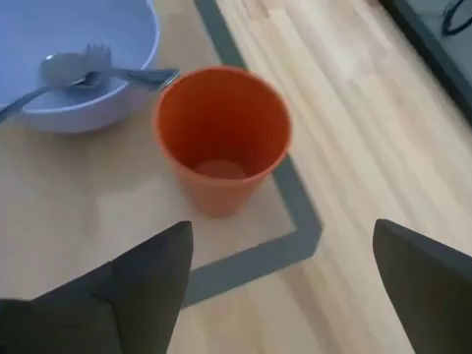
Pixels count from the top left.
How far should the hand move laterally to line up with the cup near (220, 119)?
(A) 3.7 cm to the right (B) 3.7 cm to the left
B
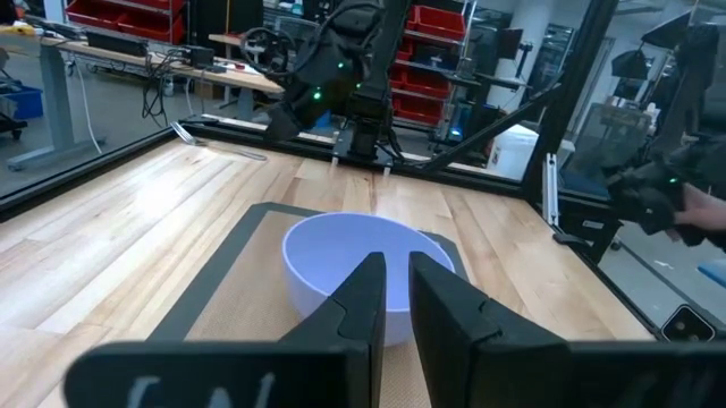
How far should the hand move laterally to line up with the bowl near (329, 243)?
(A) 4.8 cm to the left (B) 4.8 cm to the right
A
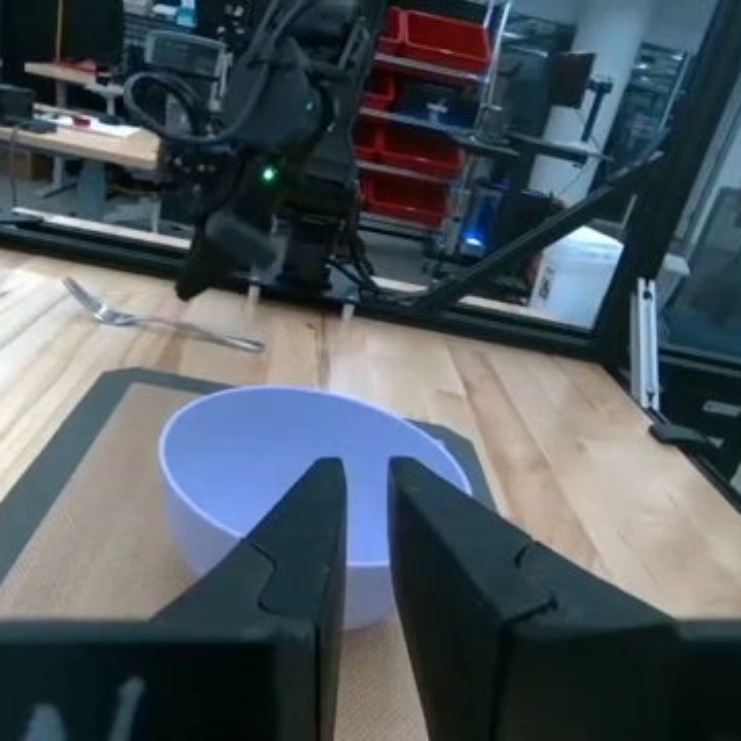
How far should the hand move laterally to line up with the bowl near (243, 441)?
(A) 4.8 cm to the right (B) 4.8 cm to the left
B
